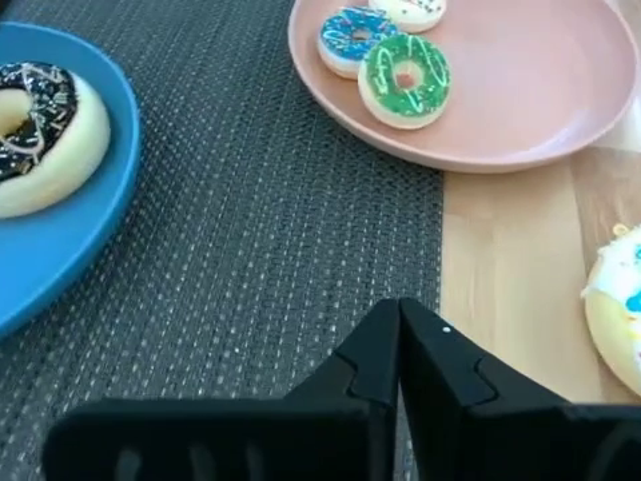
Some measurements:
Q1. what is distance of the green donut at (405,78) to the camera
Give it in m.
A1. 0.213 metres.

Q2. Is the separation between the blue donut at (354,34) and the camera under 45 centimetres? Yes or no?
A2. Yes

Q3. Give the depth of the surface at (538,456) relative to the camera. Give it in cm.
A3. Approximately 3.7 centimetres.

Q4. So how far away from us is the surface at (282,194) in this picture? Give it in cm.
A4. Somewhere near 20.5 centimetres.

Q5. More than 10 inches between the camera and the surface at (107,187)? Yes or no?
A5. No

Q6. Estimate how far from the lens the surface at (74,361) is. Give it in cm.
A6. Close to 17.0 centimetres.

